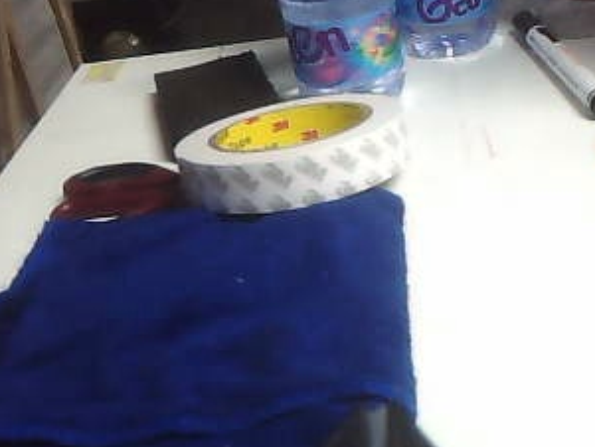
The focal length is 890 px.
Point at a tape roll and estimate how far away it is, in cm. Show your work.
Pixel: (301, 153)
Opposite edges: (183, 176), (404, 132)
Apparent size = √((404 − 183)² + (176 − 132)²) = 225 px
Physical size ≈ 10.9 cm
Depth = focal length × physical size / apparent size = 890 × 10.9 / 225 = 43.1 cm
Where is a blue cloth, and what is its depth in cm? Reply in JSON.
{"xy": [68, 444], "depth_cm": 30.8}
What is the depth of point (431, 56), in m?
0.586
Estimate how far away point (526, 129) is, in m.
0.485
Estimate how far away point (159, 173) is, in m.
0.472
